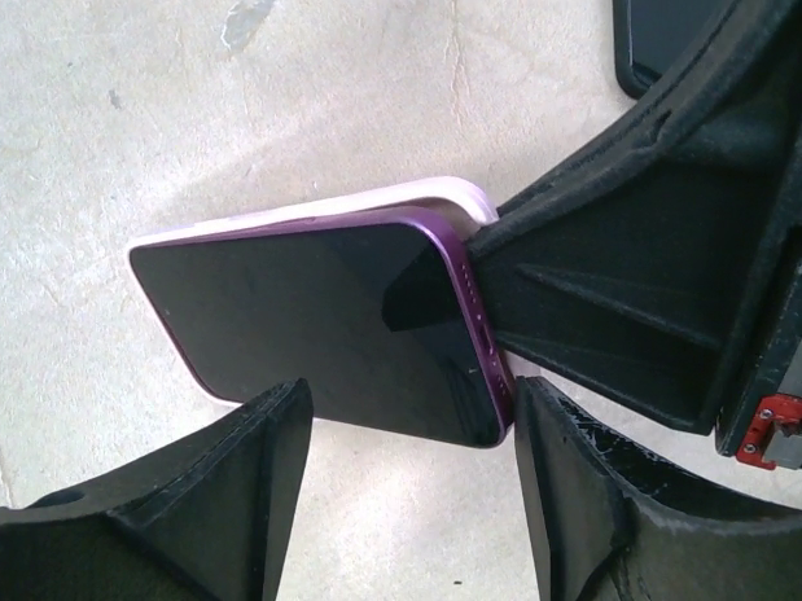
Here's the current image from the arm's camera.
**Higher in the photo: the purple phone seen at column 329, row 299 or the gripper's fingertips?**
In the photo, the purple phone seen at column 329, row 299 appears higher than the gripper's fingertips.

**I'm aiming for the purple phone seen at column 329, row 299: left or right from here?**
Relative to my fingers, the purple phone seen at column 329, row 299 is on my left.

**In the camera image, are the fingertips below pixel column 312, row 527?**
No.

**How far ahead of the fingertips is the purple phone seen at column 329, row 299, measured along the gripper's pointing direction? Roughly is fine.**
The remaining forward travel before the fingers are even with the purple phone seen at column 329, row 299 is 2cm.

